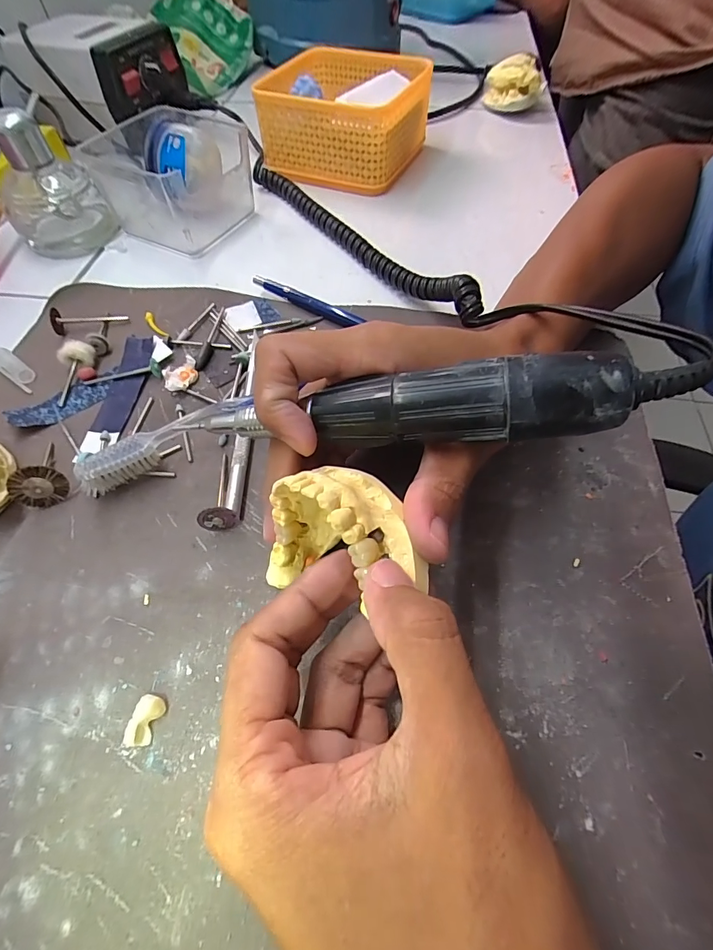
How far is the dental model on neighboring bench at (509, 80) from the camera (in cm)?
46.7
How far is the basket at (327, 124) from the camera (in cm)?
39.6
